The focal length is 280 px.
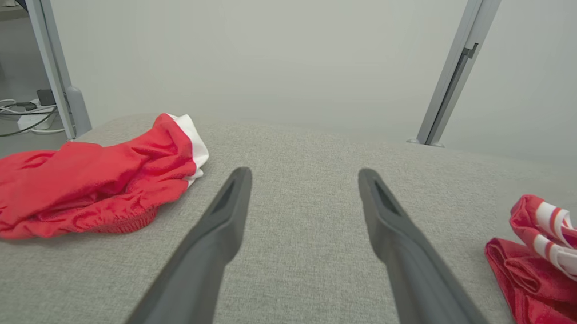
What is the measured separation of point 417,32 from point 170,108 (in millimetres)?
663

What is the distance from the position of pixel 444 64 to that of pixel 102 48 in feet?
2.80

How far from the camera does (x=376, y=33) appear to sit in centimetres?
61.5

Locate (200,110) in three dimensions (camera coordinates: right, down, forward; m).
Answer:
(-0.241, -0.143, 0.795)

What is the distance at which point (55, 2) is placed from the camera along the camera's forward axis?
694 millimetres

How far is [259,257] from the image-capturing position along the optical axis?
23.5 centimetres

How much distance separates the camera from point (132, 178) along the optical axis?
0.924ft

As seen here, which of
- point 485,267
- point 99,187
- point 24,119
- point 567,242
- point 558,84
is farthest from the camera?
point 24,119

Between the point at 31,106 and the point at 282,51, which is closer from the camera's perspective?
the point at 282,51

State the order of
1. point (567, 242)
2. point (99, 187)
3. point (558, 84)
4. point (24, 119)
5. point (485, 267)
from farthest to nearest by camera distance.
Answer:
point (24, 119) → point (558, 84) → point (99, 187) → point (485, 267) → point (567, 242)

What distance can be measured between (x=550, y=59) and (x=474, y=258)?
25.04 inches

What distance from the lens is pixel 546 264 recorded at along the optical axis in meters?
0.19

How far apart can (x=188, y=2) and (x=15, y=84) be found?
1.33m

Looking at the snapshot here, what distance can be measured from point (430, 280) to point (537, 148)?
0.91 metres

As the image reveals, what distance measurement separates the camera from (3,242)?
24.0cm

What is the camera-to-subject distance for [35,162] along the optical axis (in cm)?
30.6

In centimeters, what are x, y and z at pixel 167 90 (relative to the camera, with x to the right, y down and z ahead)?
(-32.5, -19.4, 78.0)

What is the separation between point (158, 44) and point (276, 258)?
2.231ft

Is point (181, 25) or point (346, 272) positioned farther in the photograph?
point (181, 25)

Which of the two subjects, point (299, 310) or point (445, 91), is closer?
point (299, 310)

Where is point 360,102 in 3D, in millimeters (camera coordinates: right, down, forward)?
(185, -154, 706)

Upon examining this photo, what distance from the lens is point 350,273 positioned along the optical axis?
0.23m

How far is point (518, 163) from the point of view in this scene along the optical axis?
0.42 metres
